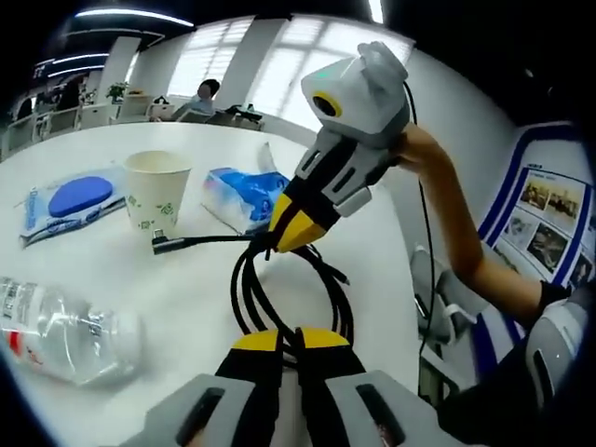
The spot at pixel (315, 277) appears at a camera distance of 24 centimetres.
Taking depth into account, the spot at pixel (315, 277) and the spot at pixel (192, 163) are 36 centimetres apart.
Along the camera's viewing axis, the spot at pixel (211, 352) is 12 centimetres out.
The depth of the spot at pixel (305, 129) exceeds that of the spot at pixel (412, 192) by 30 centimetres.
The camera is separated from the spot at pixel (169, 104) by 209 centimetres.
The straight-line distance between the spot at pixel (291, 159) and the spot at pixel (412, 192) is 162 centimetres.
